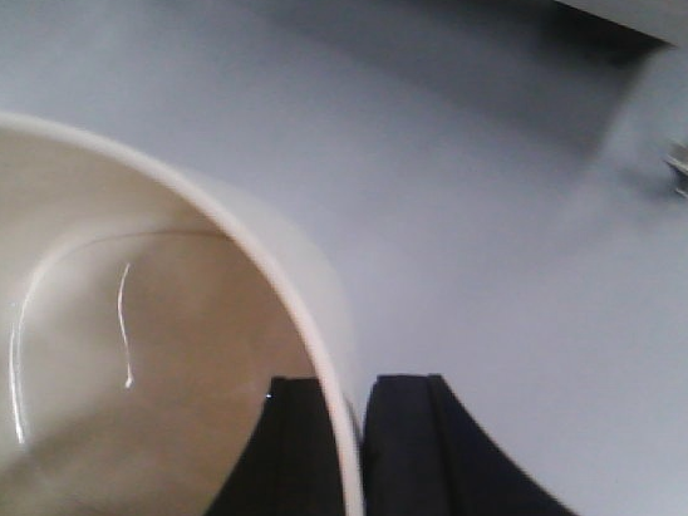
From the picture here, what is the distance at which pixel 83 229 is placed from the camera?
19.7 centimetres

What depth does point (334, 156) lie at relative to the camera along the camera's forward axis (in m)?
1.399

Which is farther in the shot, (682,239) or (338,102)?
(338,102)

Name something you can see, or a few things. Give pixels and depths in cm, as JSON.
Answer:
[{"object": "white bin", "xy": [104, 386], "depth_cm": 20.9}]

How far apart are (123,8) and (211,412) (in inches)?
71.58

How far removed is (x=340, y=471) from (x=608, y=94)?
1552 millimetres

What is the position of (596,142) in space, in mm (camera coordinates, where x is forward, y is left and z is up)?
(1376, -563, 258)

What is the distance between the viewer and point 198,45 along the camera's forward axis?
1.647 m

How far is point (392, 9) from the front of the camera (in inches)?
66.46

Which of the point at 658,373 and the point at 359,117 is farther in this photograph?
the point at 359,117

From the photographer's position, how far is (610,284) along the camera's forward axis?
1.176 meters

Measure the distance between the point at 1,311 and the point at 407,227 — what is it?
1.103 meters

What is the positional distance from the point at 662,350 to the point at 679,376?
0.164ft

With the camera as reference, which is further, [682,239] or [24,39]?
[24,39]

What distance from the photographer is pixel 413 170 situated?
4.470 feet

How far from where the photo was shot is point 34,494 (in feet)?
0.641

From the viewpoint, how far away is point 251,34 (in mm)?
1662

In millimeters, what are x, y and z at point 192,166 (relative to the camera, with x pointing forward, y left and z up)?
(1407, 340, 207)
